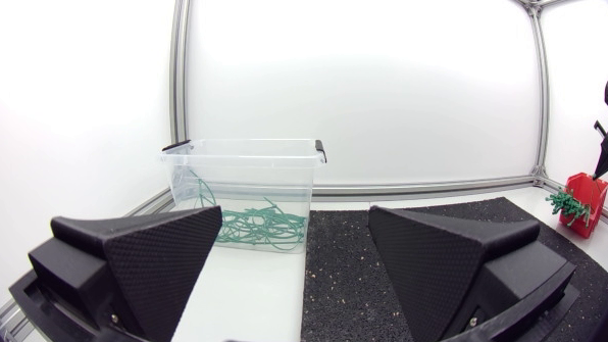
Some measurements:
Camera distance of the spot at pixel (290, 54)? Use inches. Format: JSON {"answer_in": 22.0}
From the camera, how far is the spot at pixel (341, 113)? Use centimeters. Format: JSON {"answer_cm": 60.0}
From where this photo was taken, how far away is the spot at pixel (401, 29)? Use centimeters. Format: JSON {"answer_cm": 52.4}
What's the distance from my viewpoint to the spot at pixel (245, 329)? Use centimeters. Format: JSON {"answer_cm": 22.3}
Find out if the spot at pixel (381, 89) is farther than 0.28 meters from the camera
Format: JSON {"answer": true}
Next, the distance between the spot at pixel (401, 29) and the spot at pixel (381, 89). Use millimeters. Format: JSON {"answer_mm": 197}
